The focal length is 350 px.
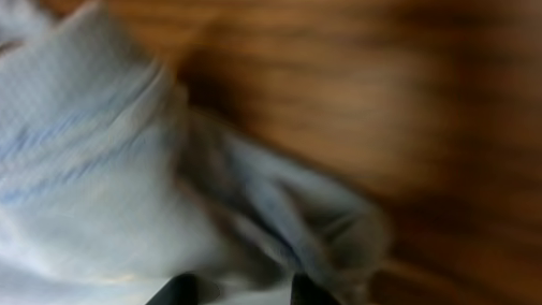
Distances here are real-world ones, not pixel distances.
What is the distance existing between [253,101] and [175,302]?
0.05 metres

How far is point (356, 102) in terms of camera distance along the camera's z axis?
8.3 centimetres

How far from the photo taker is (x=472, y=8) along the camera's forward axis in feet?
0.23

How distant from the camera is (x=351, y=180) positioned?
0.289ft

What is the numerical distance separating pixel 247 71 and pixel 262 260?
0.168ft

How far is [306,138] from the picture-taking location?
8.9cm

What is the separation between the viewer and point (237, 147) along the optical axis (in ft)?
0.31

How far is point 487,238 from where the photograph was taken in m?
0.08

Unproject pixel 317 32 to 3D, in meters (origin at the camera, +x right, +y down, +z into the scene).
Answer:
(0.011, -0.028, 0.083)

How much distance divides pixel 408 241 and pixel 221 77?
0.207 ft

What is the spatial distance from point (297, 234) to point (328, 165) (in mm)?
20

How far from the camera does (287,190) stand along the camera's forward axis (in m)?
0.09

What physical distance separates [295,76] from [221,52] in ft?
0.07

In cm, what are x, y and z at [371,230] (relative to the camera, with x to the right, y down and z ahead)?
(2.5, 1.9, 8.8)

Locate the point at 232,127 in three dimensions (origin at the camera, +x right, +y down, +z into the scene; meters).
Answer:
(-0.011, -0.007, 0.095)

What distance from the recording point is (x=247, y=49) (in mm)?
90

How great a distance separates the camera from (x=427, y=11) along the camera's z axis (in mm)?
74

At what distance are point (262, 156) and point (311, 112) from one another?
17mm
